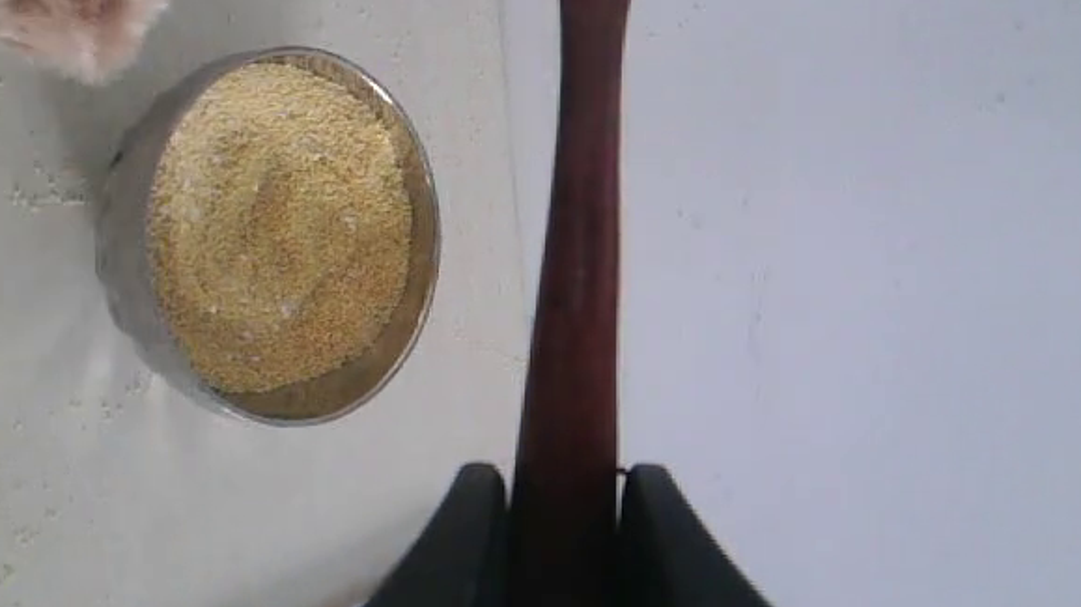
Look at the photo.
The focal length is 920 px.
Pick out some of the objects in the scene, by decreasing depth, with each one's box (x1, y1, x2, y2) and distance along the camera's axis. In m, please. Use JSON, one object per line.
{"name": "yellow grain", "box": [147, 64, 413, 392], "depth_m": 0.359}
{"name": "metal bowl", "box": [95, 47, 441, 426], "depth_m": 0.290}

